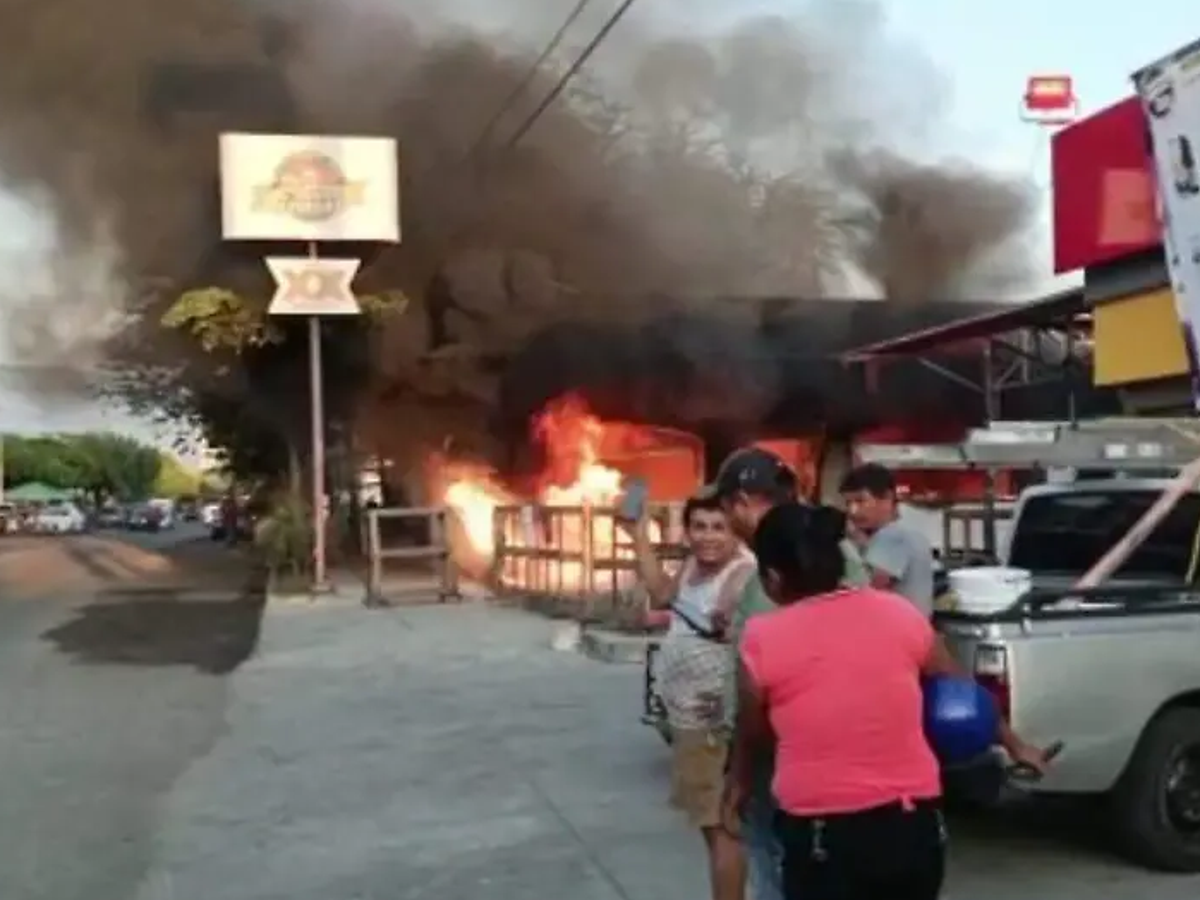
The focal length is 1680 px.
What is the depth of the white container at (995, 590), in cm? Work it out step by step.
Endpoints: (947, 587), (1032, 587)
Physical size ≈ 30.4 cm
Size in the image = 1032 - 947 = 85 px
Depth = focal length × physical size / size in the image = 1680 × 30.4 / 85 = 600.8 cm
